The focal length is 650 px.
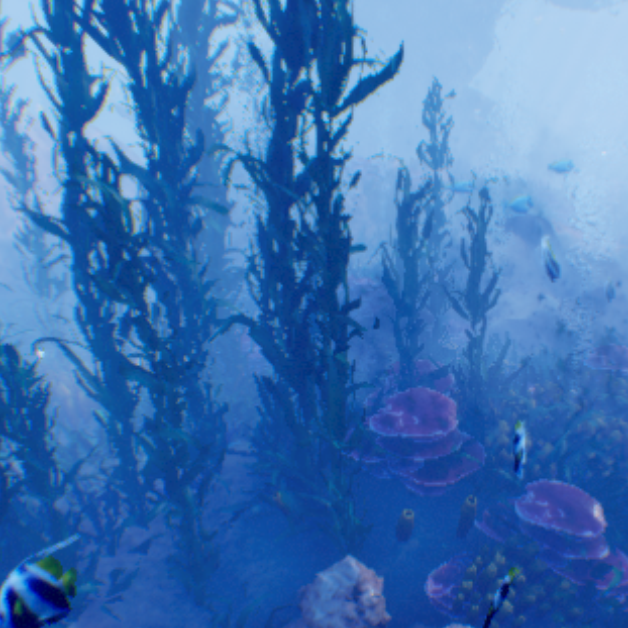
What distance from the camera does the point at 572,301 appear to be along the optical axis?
17.2 m

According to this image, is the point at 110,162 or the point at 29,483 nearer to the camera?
the point at 110,162

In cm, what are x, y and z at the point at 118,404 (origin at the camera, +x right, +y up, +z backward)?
(-223, -112, -829)

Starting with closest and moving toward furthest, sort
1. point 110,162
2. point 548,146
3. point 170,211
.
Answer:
1. point 110,162
2. point 170,211
3. point 548,146

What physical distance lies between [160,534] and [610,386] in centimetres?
776

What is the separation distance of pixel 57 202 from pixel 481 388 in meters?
16.8

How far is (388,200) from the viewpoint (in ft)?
75.0

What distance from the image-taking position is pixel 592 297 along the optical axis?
16.8 m

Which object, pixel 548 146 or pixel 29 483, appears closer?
pixel 29 483

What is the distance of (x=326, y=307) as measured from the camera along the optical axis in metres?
6.69

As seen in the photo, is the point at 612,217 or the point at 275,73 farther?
the point at 612,217

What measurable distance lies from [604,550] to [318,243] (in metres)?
4.91

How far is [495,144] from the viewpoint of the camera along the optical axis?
114 feet

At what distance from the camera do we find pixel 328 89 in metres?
5.86

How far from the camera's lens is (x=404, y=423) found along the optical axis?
8378mm

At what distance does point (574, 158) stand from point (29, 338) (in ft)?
130

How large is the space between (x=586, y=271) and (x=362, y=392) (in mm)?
9733

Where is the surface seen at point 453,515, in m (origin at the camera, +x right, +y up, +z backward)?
(1.86, -2.69, -8.24)

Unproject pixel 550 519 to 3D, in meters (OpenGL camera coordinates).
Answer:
(2.83, -2.48, -7.23)

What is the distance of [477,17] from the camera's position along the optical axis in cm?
3178

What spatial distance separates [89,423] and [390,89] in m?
28.4

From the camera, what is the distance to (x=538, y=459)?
873cm

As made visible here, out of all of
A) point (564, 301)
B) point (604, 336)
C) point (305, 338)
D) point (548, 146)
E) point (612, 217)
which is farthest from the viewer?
point (548, 146)
